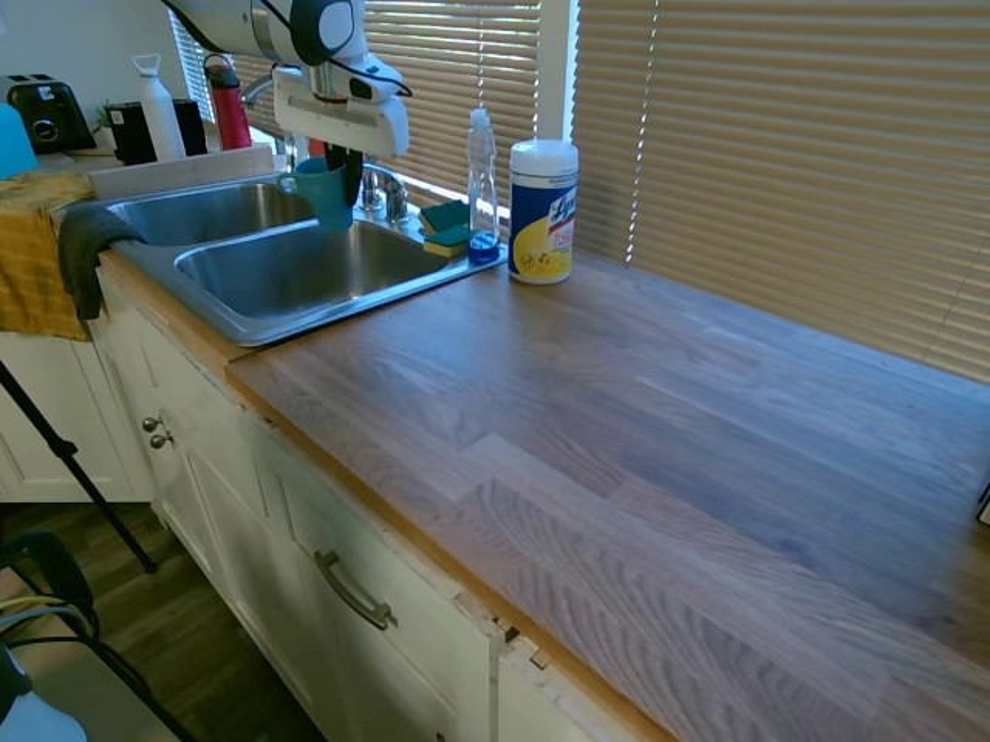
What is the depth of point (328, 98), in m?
0.799
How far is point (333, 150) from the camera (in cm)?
87.2
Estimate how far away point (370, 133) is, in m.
0.820
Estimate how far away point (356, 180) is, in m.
0.901
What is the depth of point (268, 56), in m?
0.687
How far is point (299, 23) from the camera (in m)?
0.642
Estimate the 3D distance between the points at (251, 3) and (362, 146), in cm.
22.3
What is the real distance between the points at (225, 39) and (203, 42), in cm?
3.5
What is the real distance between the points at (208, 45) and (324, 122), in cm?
17.2
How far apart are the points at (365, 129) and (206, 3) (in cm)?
22.5
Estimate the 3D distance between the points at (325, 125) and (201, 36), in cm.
18.8
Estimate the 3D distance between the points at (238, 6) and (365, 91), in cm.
16.6
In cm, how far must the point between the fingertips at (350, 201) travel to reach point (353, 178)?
5.0
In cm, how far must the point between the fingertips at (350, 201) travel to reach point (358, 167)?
6.2
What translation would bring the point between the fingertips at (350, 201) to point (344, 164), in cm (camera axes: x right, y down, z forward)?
0.4, -3.9, -5.3
